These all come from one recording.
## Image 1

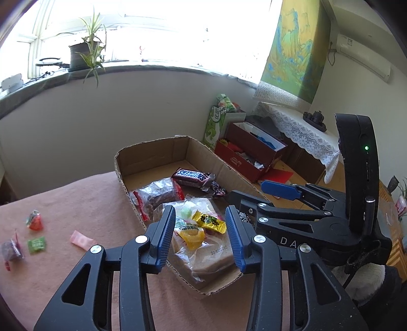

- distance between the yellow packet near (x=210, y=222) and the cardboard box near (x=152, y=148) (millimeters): 185
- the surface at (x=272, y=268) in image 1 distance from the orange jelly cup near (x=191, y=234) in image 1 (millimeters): 120
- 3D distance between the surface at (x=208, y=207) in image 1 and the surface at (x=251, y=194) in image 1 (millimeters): 78
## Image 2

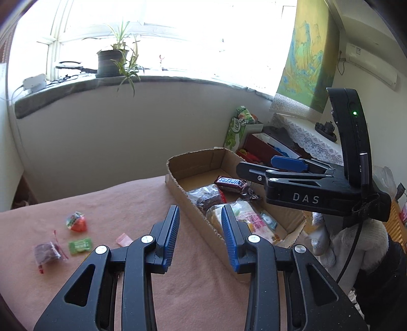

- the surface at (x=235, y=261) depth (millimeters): 68
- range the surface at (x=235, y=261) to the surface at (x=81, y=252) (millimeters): 250
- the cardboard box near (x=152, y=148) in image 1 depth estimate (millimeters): 297
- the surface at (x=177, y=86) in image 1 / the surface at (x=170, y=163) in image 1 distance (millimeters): 489
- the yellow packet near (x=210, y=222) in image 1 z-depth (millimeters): 191
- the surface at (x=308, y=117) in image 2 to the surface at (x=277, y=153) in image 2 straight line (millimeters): 1174
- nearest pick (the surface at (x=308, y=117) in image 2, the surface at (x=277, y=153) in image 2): surface at (x=277, y=153) in image 2
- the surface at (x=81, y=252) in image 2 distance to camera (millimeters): 171
